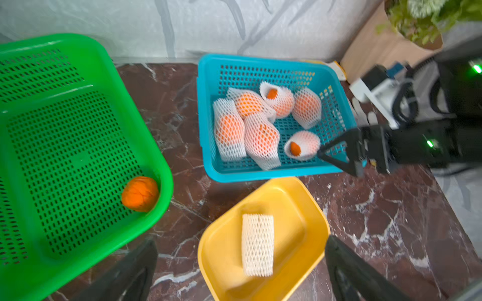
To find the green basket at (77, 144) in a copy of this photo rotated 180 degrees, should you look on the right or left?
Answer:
Right.
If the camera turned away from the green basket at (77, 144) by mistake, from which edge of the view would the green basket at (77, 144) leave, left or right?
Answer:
Left.
